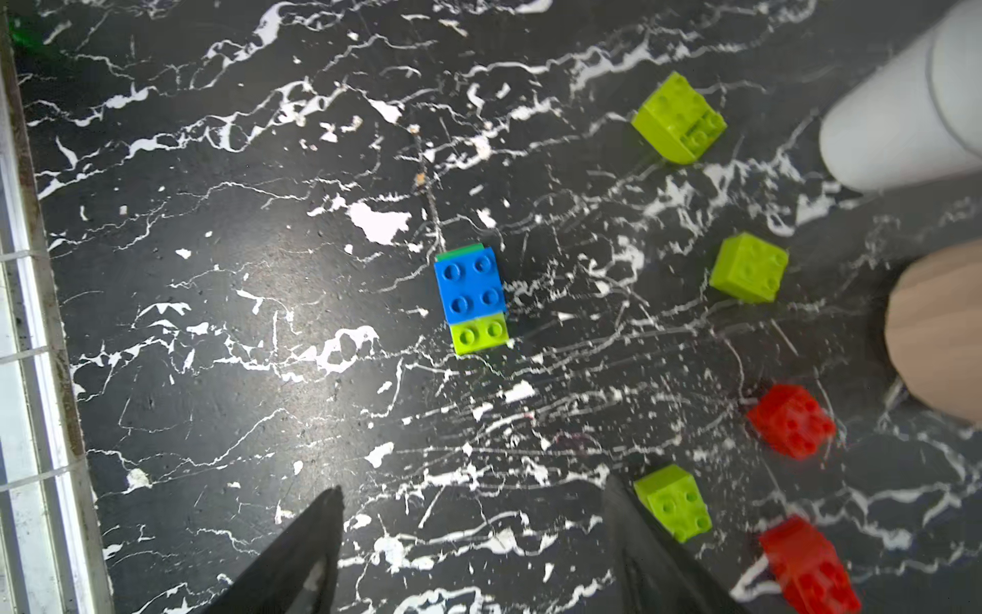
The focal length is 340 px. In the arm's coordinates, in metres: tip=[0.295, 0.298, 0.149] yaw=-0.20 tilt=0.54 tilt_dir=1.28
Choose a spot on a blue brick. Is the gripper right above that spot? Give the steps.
Blue brick: pixel (468, 280)
Spot straight below the gripper: (468, 408)
Error right in the picture ≈ -0.002 m
Error up in the picture ≈ 0.071 m
Picture right, in the arm's axes = (cos(yaw), sin(yaw)) = (cos(-0.20), sin(-0.20)) = (0.980, -0.199)
Picture up, in the arm's axes = (-sin(yaw), cos(yaw)) = (0.199, 0.980)
Move = error right × picture right + error up × picture up = -0.002 × (0.980, -0.199) + 0.071 × (0.199, 0.980) = (0.012, 0.070) m
Target = tip + move = (0.295, 0.298) + (0.012, 0.070) = (0.307, 0.368) m
Distance to move = √(0.012² + 0.070²) = 0.071 m
Lined up (within 0.02 m)? 0.071 ≥ 0.02, so no
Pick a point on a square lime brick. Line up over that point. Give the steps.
Square lime brick: pixel (666, 489)
Spot straight below the gripper: (468, 408)
Error right in the picture ≈ 0.124 m
Error up in the picture ≈ -0.044 m
Picture right, in the arm's axes = (cos(yaw), sin(yaw)) = (cos(-0.20), sin(-0.20)) = (0.980, -0.199)
Picture up, in the arm's axes = (-sin(yaw), cos(yaw)) = (0.199, 0.980)
Move = error right × picture right + error up × picture up = 0.124 × (0.980, -0.199) + (-0.044) × (0.199, 0.980) = (0.113, -0.068) m
Target = tip + move = (0.295, 0.298) + (0.113, -0.068) = (0.408, 0.230) m
Distance to move = √(0.113² + (-0.068)²) = 0.132 m
Lined up before the move (within 0.02 m)? 0.132 ≥ 0.02, so no
